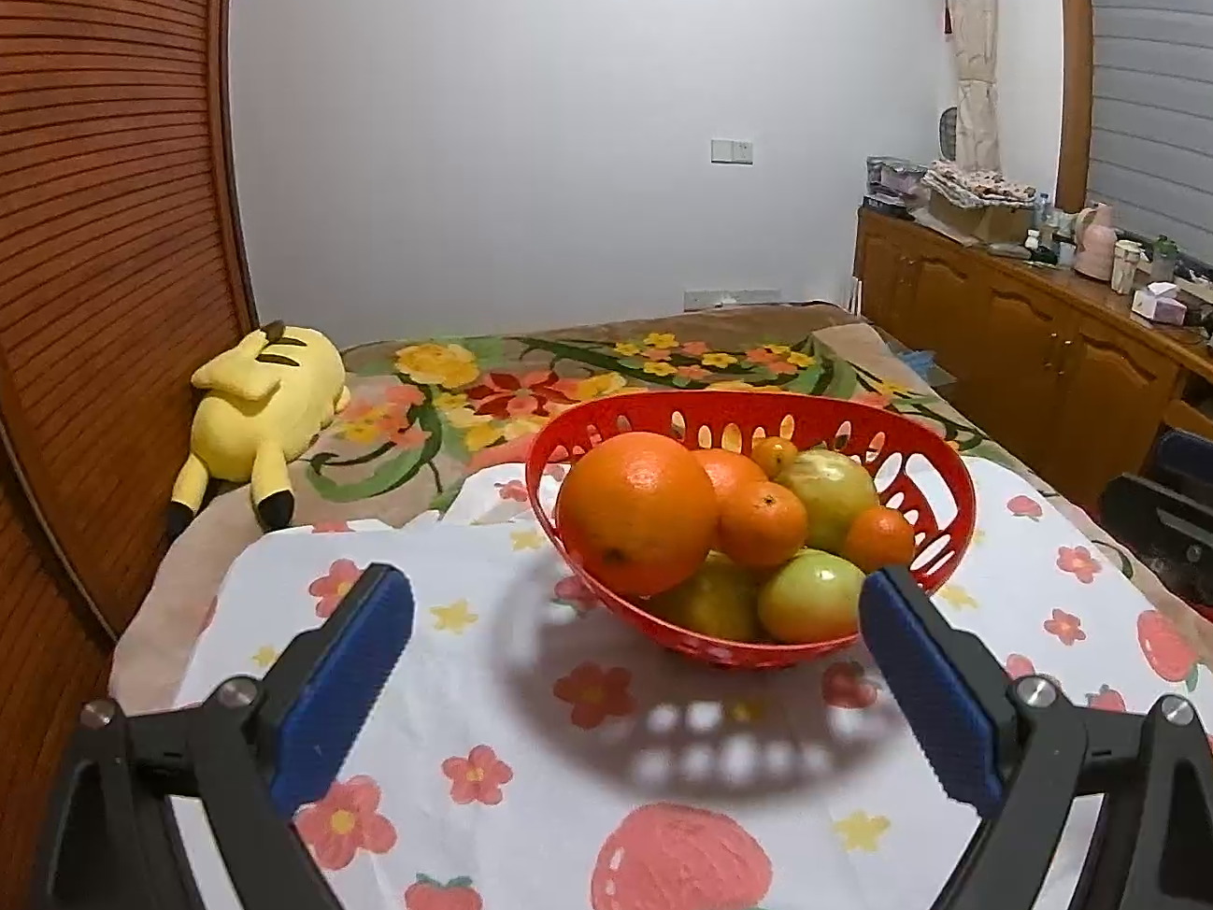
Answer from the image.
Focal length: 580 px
Depth check: is the wooden sideboard at [1076, 384] closer to or farther from the camera than the yellow plush toy at [277, 389] is? Answer closer or farther.
farther
Is the big orange at [635, 511] narrow enough for a 10 centimetres grip? (Y/N)
Y.
From the camera's view, to reach the wooden sideboard at [1076, 384], which way must the big orange at [635, 511] travel horizontally?
right
Given that the wooden sideboard at [1076, 384] won't move, must the yellow plush toy at [277, 389] go left or right to reach it?
right
